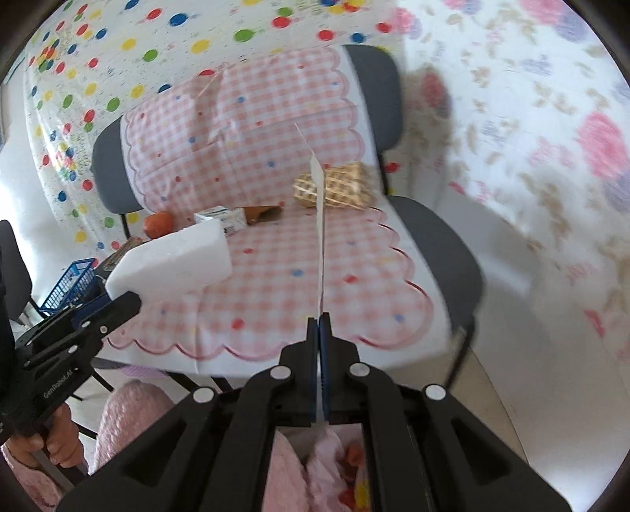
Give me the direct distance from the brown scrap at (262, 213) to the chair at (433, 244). Approximately 31.5 centimetres
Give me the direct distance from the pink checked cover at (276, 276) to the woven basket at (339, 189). Approximately 19.6 centimetres
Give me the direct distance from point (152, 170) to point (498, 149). Approximately 78.6 centimetres
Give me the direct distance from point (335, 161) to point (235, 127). Approximately 22.2 centimetres
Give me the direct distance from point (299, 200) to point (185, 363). Approximately 35.4 centimetres
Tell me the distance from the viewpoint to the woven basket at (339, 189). Approximately 41.1 centimetres
